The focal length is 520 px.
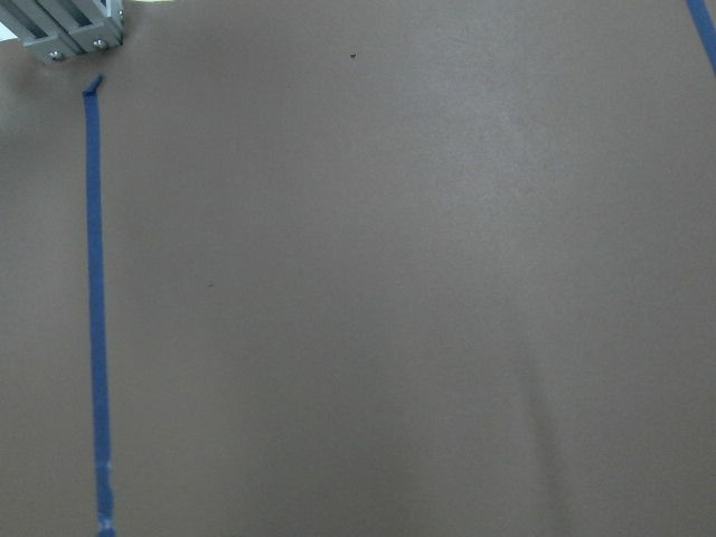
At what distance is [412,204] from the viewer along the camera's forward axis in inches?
12.36

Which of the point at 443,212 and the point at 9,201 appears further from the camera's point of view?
the point at 9,201

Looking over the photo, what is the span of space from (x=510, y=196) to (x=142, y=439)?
0.26 m

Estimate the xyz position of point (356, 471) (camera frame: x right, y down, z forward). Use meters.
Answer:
(-0.002, 0.111, 0.280)

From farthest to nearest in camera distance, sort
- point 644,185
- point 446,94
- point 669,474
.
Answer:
1. point 446,94
2. point 644,185
3. point 669,474

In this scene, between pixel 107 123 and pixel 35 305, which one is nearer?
pixel 35 305

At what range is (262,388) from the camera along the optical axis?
0.30 metres

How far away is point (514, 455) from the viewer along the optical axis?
0.27m

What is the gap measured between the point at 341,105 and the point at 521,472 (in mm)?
243

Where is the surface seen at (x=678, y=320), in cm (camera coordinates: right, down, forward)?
(17.2, 2.9, 27.8)

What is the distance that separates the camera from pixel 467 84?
32.9cm

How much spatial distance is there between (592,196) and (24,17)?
1.220ft

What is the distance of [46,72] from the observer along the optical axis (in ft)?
1.23

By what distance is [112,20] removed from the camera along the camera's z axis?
34.8cm

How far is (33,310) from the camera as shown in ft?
1.08

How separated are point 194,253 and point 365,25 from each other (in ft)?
0.63

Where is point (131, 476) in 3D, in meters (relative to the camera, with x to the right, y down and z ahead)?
(-0.130, 0.120, 0.295)

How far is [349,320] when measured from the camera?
301 mm

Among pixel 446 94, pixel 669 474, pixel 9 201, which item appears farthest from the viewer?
pixel 9 201

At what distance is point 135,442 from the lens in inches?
11.80

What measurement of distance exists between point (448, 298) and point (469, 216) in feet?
0.17

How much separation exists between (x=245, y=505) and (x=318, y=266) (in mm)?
139

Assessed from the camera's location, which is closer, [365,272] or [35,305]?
[365,272]
